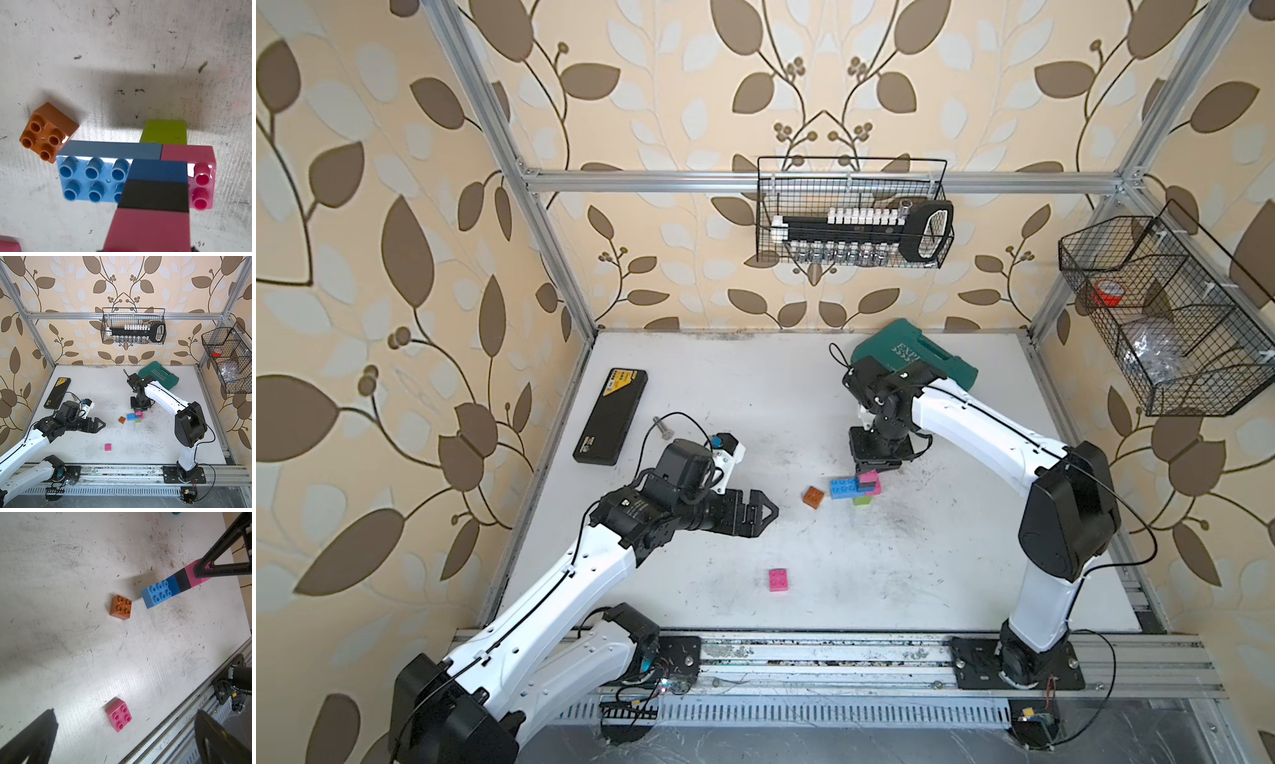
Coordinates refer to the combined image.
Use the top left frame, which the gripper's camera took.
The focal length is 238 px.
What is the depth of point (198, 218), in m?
0.221
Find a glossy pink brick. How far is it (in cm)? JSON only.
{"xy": [146, 229], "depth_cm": 9.2}
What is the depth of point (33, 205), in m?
0.233
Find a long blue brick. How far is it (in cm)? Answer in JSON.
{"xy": [93, 177], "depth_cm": 14.4}
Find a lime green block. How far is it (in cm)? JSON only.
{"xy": [164, 131], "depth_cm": 17.4}
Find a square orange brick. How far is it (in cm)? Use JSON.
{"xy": [47, 133], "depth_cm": 18.2}
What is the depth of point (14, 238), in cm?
25.4
